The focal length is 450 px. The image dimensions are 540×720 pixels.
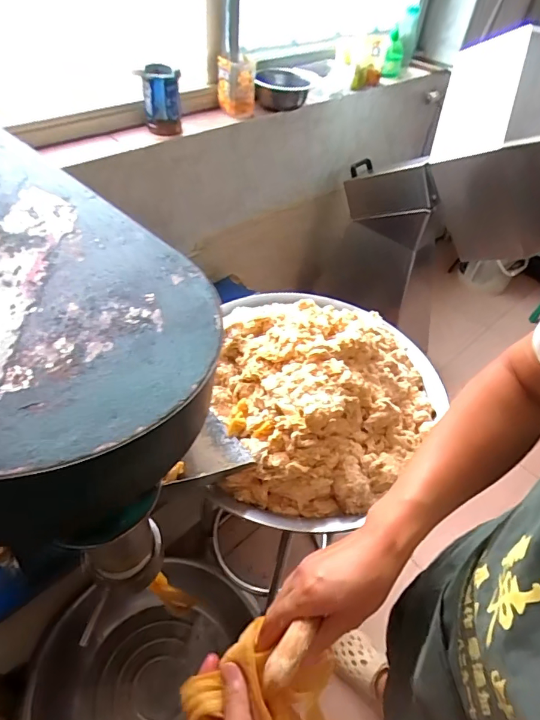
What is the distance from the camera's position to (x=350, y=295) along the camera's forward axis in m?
1.857

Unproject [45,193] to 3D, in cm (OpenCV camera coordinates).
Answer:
(-23.4, -17.3, 46.9)

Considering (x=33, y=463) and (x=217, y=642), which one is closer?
(x=33, y=463)

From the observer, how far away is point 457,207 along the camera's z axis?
3.290ft

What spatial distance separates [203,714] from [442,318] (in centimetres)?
203.2

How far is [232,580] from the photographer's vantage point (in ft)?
3.653

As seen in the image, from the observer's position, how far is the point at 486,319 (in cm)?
218.1

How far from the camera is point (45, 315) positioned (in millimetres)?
352

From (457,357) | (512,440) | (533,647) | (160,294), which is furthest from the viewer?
(457,357)

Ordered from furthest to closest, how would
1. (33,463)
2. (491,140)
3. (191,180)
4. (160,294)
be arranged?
(191,180) → (491,140) → (160,294) → (33,463)

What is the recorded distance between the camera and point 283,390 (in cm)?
60.8

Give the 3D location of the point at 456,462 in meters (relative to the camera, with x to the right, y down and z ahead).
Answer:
(0.180, 0.099, 0.435)

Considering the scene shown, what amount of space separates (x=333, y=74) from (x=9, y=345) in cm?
132.7

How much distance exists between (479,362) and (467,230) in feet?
4.163

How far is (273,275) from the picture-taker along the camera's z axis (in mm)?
1589

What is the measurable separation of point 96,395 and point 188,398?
6.1cm

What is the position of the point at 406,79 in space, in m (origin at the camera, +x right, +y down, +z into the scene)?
(0.469, -0.959, 1.545)

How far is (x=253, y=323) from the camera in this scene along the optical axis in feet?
2.263

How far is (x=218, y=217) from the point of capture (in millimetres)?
1562

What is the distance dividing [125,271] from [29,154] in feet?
0.860

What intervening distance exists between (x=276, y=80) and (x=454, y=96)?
533mm

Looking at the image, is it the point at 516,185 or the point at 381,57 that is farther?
the point at 381,57

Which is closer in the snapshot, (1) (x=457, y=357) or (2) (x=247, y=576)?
(2) (x=247, y=576)
